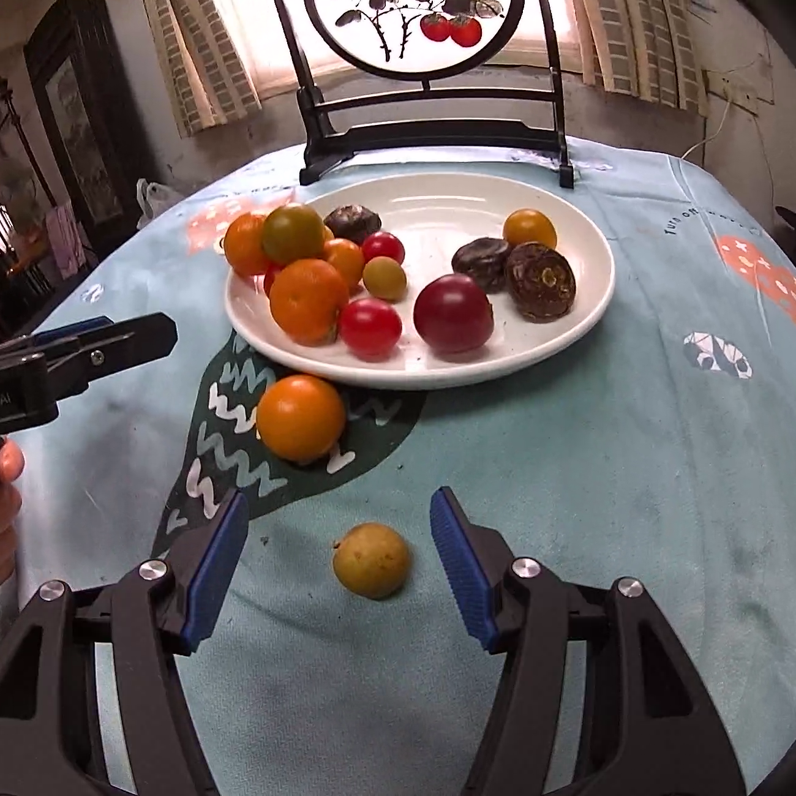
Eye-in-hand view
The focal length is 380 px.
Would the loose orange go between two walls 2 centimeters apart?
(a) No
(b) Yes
a
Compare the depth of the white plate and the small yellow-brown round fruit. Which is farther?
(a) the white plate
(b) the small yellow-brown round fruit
a
